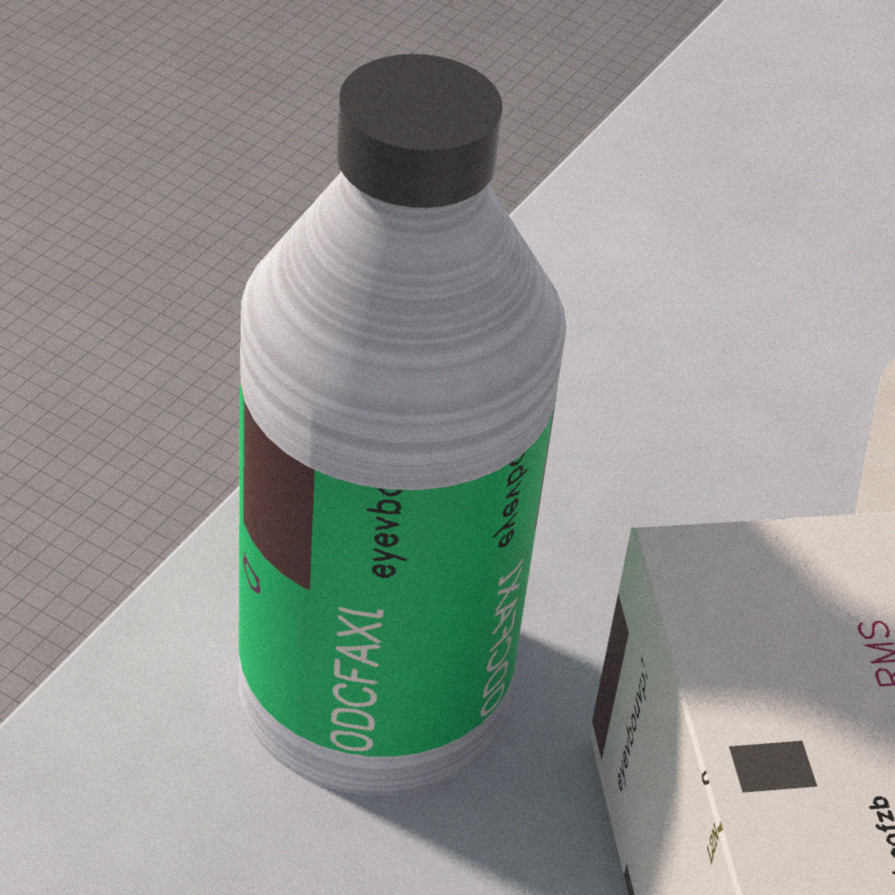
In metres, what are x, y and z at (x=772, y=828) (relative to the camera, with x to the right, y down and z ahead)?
(0.061, 0.071, 0.384)

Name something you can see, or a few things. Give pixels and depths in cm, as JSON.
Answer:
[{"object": "bottle", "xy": [393, 444], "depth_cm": 39.3}]

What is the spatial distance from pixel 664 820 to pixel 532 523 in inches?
2.67

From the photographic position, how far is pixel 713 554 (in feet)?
1.417

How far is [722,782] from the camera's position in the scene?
0.390m

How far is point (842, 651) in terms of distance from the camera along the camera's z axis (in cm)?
41.6

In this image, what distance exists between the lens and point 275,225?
6.346 feet

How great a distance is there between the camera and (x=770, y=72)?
0.694m

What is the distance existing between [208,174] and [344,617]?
62.78 inches

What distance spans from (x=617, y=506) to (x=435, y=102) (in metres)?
0.192

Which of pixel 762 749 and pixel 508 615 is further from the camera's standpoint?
pixel 508 615

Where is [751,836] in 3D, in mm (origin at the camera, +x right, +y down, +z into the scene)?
(57, 72, 382)

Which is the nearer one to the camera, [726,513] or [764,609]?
[764,609]

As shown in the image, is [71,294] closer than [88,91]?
Yes

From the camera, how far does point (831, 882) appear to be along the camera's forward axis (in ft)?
1.234

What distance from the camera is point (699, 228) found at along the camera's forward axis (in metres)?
0.631

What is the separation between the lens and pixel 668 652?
413mm

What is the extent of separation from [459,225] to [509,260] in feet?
0.052
